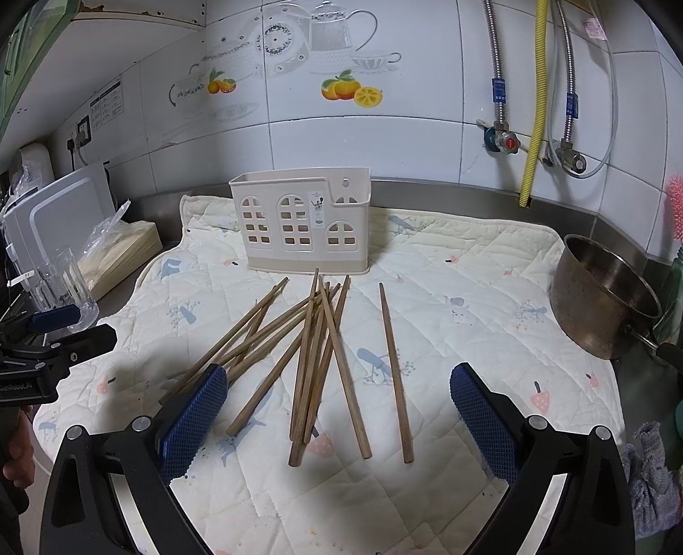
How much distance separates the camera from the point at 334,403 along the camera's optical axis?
0.738ft

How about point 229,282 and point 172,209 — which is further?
point 172,209

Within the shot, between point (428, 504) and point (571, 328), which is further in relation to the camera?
point (571, 328)

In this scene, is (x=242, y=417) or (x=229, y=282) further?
(x=229, y=282)

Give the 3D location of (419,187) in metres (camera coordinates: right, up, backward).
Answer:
(0.128, 0.149, -0.422)

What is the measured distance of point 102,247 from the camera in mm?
412

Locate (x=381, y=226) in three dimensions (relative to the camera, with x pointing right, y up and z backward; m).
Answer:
(0.067, 0.086, -0.453)

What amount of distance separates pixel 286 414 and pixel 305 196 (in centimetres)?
25.5

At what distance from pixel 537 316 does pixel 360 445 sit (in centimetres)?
28.4

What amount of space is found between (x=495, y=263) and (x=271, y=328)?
14.22 inches

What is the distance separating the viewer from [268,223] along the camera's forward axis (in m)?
0.373

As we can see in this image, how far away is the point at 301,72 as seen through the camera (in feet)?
1.204

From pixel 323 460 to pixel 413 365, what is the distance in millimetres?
127

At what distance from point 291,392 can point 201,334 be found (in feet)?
0.478

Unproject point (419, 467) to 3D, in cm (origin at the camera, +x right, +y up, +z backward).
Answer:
(6.1, -14.3, -16.7)

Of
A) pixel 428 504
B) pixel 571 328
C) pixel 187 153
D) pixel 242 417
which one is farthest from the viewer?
pixel 187 153

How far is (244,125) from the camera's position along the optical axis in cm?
43.5

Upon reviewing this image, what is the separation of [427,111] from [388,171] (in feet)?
0.414

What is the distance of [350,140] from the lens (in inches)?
16.70

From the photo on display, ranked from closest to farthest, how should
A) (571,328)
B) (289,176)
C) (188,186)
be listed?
1. (571,328)
2. (289,176)
3. (188,186)

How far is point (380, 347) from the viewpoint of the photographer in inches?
10.99

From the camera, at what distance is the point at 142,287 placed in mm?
386

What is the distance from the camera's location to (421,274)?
0.394m
